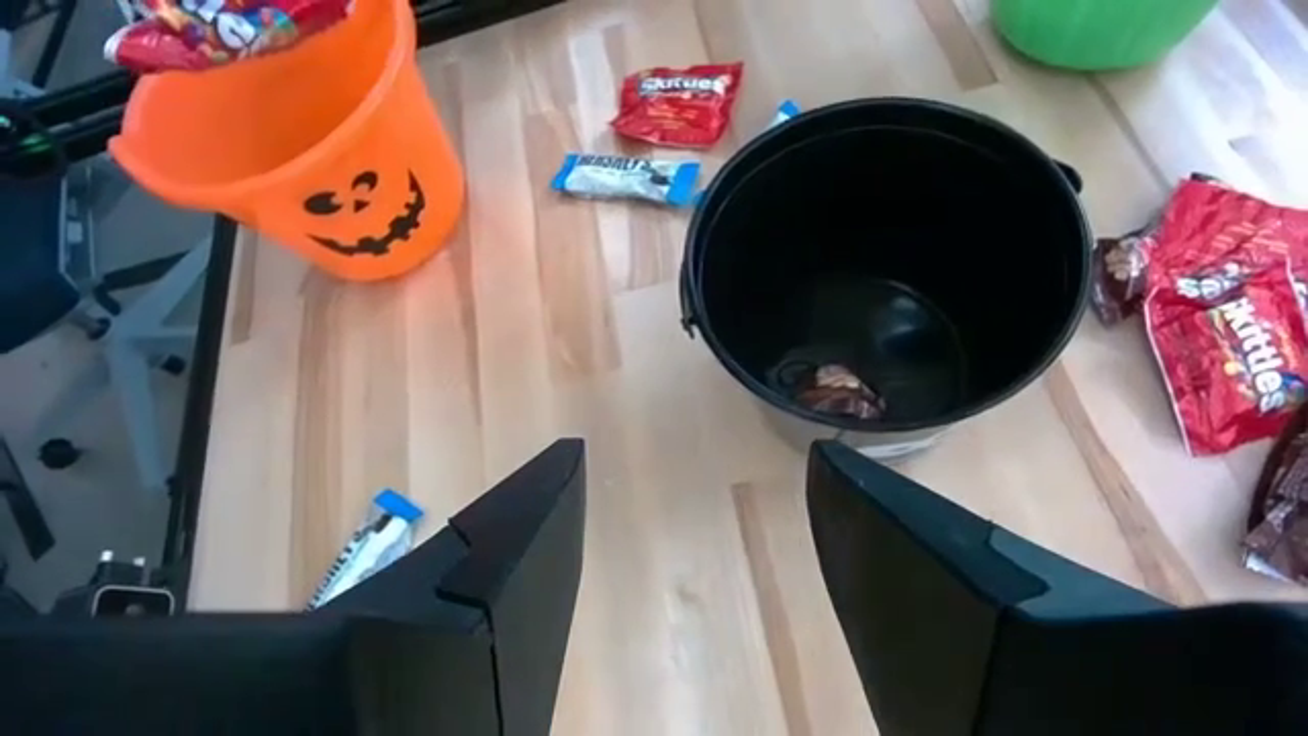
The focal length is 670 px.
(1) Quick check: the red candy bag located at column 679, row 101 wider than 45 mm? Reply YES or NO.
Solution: YES.
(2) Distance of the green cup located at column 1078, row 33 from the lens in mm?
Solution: 363
